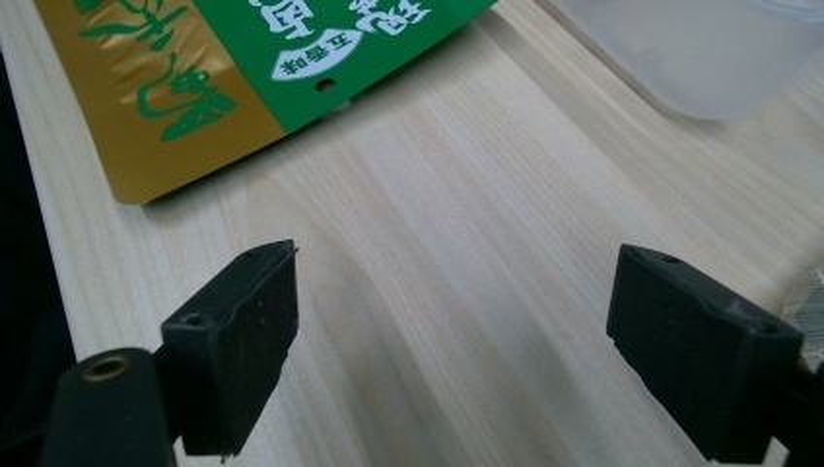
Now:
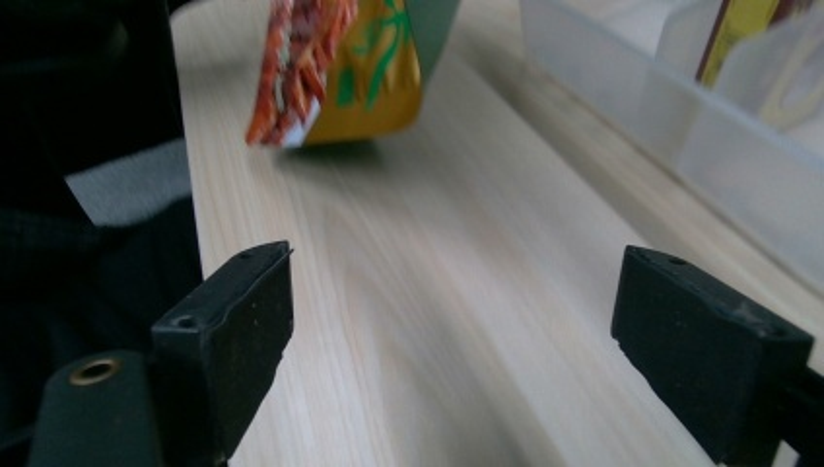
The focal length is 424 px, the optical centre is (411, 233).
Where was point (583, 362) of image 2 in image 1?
[458, 178]
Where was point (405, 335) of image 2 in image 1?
[275, 164]
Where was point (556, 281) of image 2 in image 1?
[436, 107]
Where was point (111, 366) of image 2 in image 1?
on the gripper
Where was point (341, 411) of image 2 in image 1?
[202, 241]
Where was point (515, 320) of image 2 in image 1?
[393, 143]
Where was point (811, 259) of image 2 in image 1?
[661, 73]
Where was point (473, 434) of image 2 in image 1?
[346, 249]
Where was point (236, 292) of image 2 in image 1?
on the gripper
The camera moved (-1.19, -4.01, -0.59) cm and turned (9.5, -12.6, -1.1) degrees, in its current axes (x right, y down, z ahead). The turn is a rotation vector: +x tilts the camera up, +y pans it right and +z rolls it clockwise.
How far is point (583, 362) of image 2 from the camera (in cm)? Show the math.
Match in image 1: (458, 178)
Lens distortion: small
With the camera's turn undone = (458, 178) rotated by (-9.5, 12.6, 1.1) degrees = (556, 250)
Parallax in y = 250 - 362 = -112 px
Pixels from centre = 250 - 233 = 17 px
Depth = (focal length · move down - pixels from centre · move ahead) / parallax = (424 · (-4.01) - 17 · (-0.59)) / (-112) = (-1700.24 - (-10.03)) / (-112) = -1690.21 / (-112) = 15.1 cm
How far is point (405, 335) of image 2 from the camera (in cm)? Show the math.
Match in image 1: (275, 164)
Lens distortion: small
With the camera's turn undone = (275, 164) rotated by (-9.5, 12.6, 1.1) degrees = (374, 235)
Parallax in y = 235 - 335 = -100 px
Pixels from centre = 235 - 233 = 2 px
Depth = (focal length · move down - pixels from centre · move ahead) / parallax = (424 · (-4.01) - 2 · (-0.59)) / (-100) = (-1700.24 - (-1.18)) / (-100) = -1699.06 / (-100) = 17.0 cm
